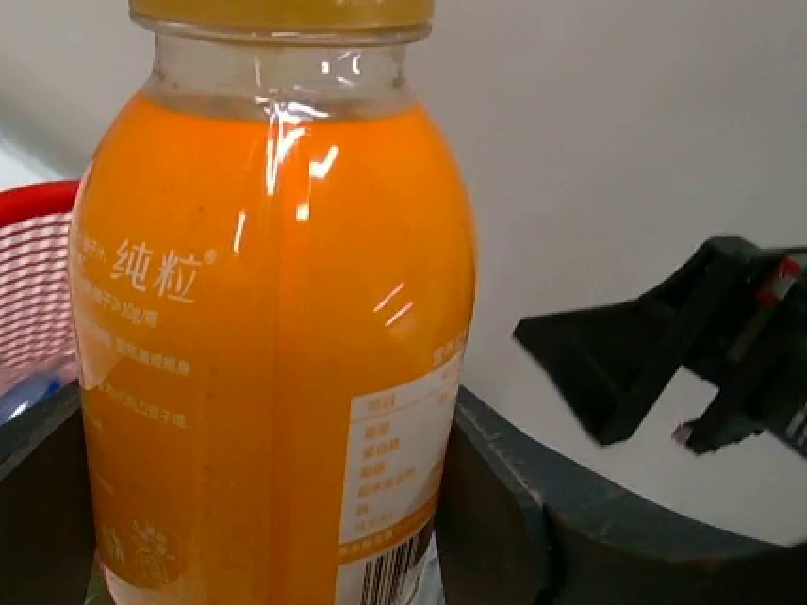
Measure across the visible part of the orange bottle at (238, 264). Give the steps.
True size: about 5.2 cm
Endpoints: (72, 264), (474, 264)
Size in pixels = 474 - 72 = 402 px
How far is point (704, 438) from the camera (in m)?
0.317
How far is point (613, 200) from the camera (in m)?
0.546
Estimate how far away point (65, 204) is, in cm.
41.5
